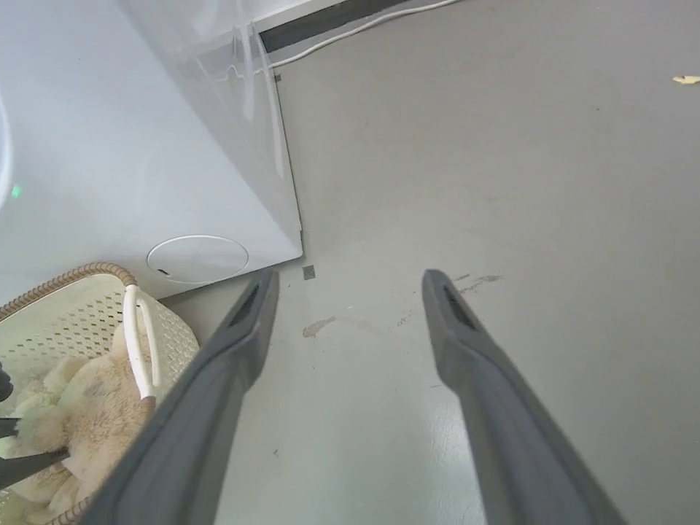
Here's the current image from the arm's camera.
Taking depth into account, the point at (555, 195) and the point at (514, 278) are 14 cm apart.
The depth at the point at (514, 278) is 46 cm.
Of the point at (555, 195) and the point at (488, 109), the camera is farther from the point at (488, 109).
The point at (577, 232) sits 47 cm from the camera.
The depth of the point at (351, 125) exceeds that of the point at (297, 254) by 15 cm.
The depth of the point at (354, 305) is 49 cm.
